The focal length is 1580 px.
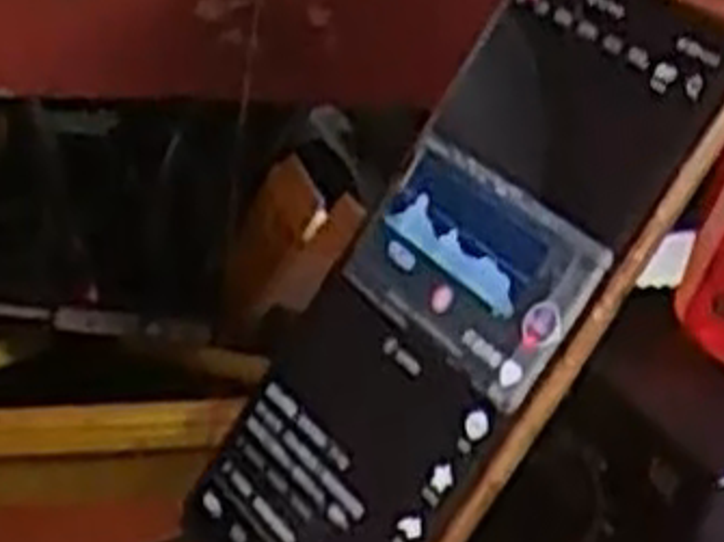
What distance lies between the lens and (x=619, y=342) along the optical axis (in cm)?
46.2

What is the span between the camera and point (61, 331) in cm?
54.7

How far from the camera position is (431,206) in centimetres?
36.7

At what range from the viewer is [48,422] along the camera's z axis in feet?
1.66

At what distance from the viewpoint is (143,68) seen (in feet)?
1.50

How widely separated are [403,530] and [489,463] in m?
0.02

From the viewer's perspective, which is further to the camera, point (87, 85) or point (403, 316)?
point (87, 85)

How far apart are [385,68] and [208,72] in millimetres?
59

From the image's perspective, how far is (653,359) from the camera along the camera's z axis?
0.46 meters

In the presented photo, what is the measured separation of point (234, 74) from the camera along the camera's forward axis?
0.47 metres

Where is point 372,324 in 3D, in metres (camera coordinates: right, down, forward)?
(0.003, 0.012, 0.364)

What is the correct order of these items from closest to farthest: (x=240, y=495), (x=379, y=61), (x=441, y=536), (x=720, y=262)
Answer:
(x=441, y=536), (x=240, y=495), (x=720, y=262), (x=379, y=61)

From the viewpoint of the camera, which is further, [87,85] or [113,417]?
[113,417]

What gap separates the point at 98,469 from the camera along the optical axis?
0.52 m

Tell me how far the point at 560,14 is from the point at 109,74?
5.88 inches

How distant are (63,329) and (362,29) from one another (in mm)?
155

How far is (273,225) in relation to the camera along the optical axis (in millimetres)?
574

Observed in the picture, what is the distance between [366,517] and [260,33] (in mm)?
167

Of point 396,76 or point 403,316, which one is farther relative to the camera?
point 396,76

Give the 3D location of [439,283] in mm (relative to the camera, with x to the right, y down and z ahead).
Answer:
(18, 3, 358)

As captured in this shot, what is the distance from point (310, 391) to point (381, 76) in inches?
6.08

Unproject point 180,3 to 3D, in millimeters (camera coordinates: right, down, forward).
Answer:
(-50, -74, 445)

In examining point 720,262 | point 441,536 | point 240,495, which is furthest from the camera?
point 720,262
